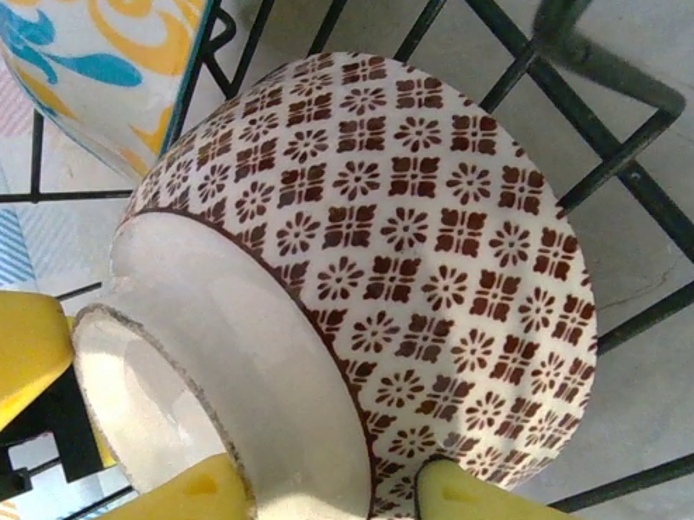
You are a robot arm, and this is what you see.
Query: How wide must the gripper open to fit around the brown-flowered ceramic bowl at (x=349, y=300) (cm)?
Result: 7.1 cm.
